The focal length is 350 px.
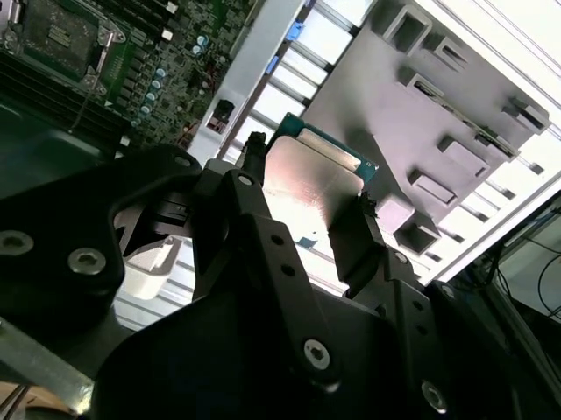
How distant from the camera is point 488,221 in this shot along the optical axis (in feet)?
1.434

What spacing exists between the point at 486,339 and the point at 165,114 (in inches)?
13.15

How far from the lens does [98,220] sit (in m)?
0.074

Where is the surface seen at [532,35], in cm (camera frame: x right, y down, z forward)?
(23.7, -16.2, 32.1)

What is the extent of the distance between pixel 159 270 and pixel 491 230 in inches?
15.97

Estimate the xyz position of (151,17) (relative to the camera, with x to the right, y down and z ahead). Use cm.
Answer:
(-11.2, -16.7, 30.1)

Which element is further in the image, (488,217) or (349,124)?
(488,217)

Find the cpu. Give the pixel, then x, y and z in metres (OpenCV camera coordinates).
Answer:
[317,178], at (0.016, -0.012, 0.141)

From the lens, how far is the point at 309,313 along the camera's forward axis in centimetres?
7.0

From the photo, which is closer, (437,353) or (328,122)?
(437,353)

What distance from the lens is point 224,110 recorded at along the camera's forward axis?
195 millimetres

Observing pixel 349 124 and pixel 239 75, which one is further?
pixel 349 124

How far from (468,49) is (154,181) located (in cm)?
34.4

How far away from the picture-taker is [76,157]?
1.139 feet

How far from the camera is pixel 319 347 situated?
0.209 feet

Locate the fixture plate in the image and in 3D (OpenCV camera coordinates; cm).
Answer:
[412, 123], at (14.0, -8.9, 36.4)

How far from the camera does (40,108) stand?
346 millimetres

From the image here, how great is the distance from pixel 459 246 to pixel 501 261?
1129 mm

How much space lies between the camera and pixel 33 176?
11.53 inches
